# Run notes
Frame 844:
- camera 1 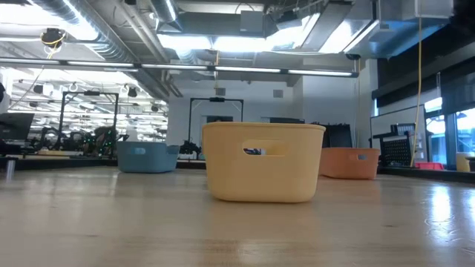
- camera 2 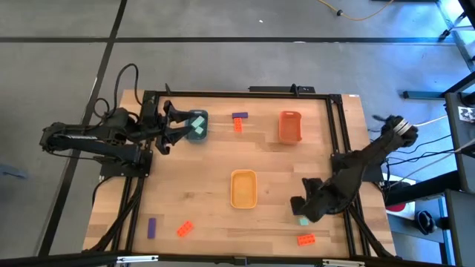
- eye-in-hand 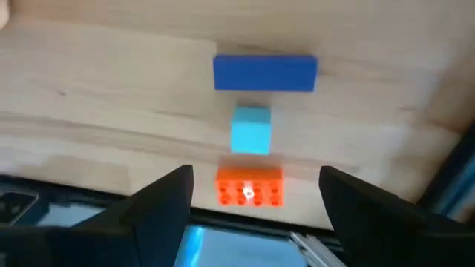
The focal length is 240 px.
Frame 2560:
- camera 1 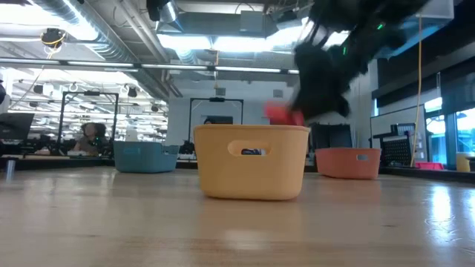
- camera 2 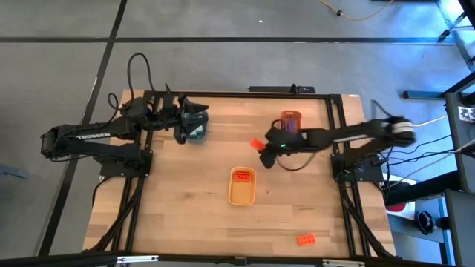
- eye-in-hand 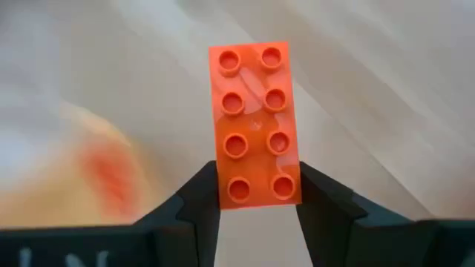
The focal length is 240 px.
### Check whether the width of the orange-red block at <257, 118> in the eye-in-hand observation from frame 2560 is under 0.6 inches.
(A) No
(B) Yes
(A)

